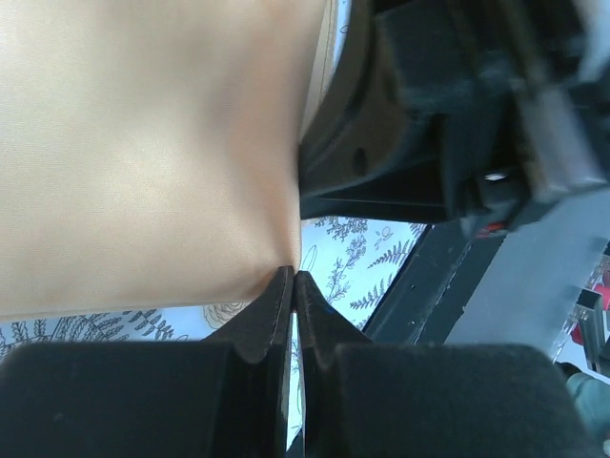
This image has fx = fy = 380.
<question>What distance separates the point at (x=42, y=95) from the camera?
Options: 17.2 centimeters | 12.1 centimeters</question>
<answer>12.1 centimeters</answer>
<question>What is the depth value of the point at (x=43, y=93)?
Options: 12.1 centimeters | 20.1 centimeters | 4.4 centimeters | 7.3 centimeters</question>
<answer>12.1 centimeters</answer>
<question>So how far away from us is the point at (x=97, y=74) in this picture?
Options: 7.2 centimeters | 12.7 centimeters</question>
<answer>12.7 centimeters</answer>
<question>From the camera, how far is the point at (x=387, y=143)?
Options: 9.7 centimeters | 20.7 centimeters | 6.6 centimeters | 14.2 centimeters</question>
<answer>9.7 centimeters</answer>
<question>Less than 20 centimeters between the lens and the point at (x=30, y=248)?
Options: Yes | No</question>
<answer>Yes</answer>
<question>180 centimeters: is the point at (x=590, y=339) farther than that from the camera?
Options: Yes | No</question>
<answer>No</answer>
